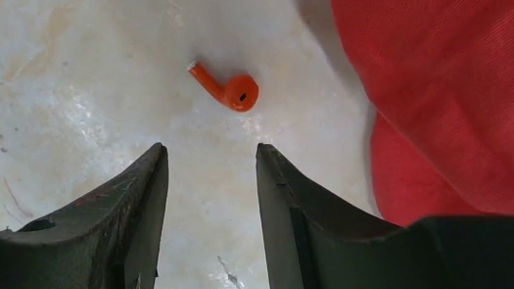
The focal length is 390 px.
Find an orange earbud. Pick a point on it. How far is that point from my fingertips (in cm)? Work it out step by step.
Where the fingertips would meet: at (214, 150), depth ~ 14.9 cm
Orange earbud: at (238, 95), depth ~ 16.3 cm
Ahead = object depth - fingertip depth = 16.3 - 14.9 = 1.4 cm
Right of the fingertips ~ 1.0 cm
Down from the fingertips ~ -2.1 cm
Total distance = sqrt(ahead**2 + right**2 + down**2) = sqrt(1.4**2 + 1.0**2 + (-2.1)**2) = 2.7 cm
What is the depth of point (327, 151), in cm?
18.3
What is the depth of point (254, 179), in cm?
19.2
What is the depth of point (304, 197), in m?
0.091
